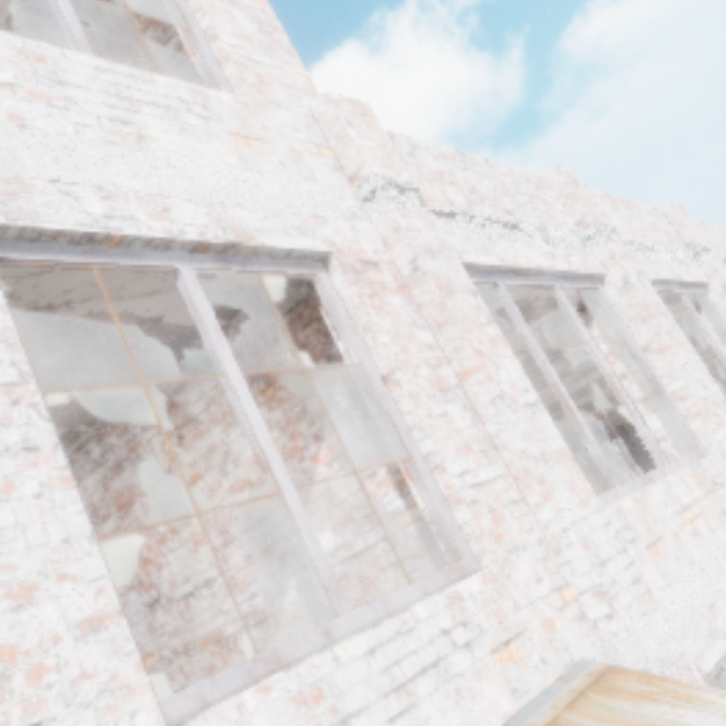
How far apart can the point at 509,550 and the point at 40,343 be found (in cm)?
327

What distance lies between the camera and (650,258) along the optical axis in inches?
471

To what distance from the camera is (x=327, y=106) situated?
21.8 ft

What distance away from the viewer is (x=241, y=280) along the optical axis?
6304 millimetres

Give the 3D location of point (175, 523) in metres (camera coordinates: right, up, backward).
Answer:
(-1.60, -1.32, -7.36)

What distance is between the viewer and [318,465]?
6475mm

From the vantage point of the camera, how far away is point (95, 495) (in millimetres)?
7933

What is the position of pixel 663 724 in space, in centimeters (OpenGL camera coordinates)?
(146, -177, -457)

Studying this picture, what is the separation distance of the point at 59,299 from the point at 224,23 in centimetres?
260

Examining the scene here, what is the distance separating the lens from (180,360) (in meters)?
7.19

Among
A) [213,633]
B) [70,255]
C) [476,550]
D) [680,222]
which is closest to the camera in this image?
[70,255]

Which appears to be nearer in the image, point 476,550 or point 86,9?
point 476,550

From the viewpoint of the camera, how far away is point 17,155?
13.4ft

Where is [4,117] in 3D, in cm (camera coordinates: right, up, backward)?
(-176, 121, -414)

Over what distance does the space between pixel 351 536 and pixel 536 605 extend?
1494mm

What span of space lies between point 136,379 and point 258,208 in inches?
92.5

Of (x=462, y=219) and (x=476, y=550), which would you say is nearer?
(x=476, y=550)

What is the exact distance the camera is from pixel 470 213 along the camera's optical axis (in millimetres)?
8043

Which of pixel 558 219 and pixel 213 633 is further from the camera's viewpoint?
pixel 558 219

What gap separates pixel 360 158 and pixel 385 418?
2093mm

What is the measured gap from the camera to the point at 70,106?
457cm

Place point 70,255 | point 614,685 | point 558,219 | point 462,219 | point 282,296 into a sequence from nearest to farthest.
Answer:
point 70,255, point 614,685, point 282,296, point 462,219, point 558,219

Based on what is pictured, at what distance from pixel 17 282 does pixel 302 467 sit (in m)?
2.57
